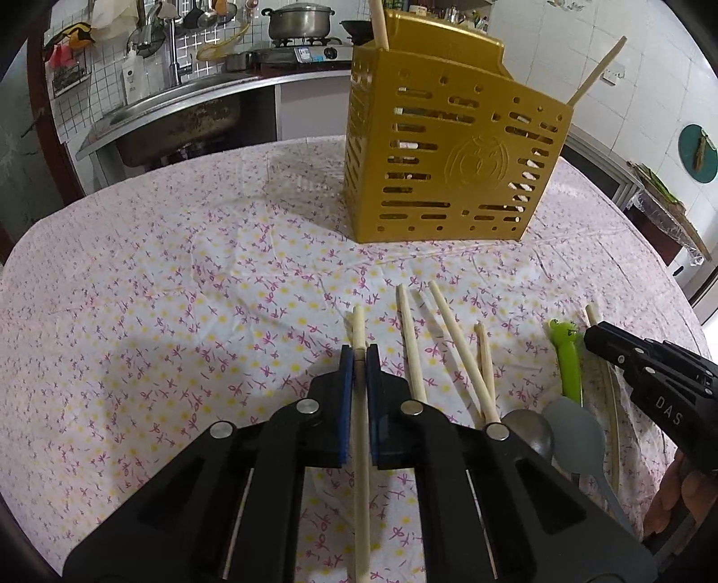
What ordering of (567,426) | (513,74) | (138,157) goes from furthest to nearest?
(513,74) → (138,157) → (567,426)

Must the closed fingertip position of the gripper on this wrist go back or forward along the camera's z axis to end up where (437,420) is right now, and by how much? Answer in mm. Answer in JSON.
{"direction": "back", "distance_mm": 63}

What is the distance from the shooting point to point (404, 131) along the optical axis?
13.7 centimetres

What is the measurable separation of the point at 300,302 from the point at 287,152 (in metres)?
0.202

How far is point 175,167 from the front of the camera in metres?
0.257

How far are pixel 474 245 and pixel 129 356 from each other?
257 mm

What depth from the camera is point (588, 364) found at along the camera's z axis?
5.58 inches

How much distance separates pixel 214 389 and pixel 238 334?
34mm

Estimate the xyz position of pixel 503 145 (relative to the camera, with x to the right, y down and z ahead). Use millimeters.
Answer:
(95, -92, 147)

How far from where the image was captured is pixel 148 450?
0.301 ft

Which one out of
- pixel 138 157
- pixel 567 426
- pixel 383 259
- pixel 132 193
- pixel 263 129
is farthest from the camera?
pixel 263 129

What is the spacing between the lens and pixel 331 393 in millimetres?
84

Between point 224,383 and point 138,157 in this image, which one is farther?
point 138,157

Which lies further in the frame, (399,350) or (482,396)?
(399,350)

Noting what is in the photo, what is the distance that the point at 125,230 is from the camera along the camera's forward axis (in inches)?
7.25

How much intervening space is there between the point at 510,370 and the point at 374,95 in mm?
170

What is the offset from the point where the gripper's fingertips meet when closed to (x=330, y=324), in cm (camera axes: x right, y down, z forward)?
(-1.5, -1.3, 2.0)

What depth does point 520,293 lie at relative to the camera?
17.6 centimetres

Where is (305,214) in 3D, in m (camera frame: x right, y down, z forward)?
(-0.041, -0.056, 0.210)

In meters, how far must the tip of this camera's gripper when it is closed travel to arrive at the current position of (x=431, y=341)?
0.045

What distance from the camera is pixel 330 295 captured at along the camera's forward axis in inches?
6.41

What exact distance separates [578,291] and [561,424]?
12.8 centimetres

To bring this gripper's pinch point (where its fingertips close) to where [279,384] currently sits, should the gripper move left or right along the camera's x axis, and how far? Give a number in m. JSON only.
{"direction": "left", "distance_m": 0.039}

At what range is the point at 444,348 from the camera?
0.147 metres

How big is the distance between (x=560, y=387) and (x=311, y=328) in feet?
0.520

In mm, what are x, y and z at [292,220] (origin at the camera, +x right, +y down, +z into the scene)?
(-50, -50, 204)

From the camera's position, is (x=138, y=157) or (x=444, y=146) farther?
(x=138, y=157)
